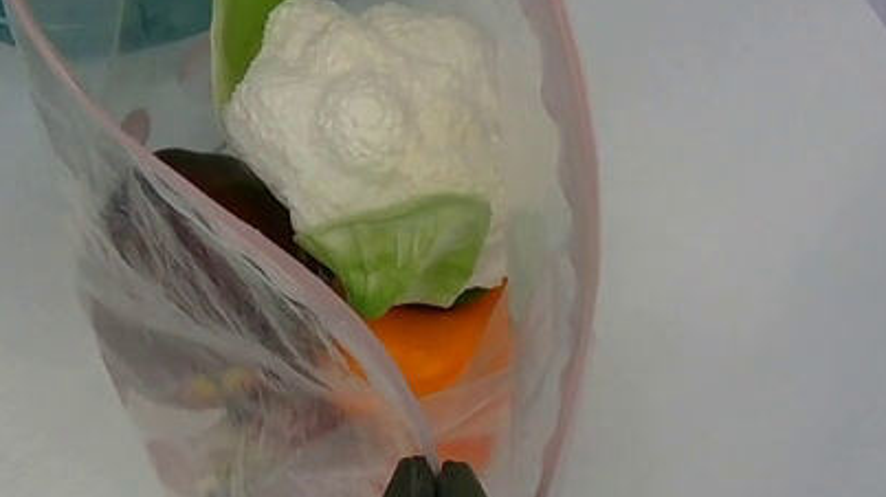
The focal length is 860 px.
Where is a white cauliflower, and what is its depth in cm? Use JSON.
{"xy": [366, 113], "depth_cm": 22.5}
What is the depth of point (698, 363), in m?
0.475
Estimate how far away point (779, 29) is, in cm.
52.9
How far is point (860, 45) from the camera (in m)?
0.546
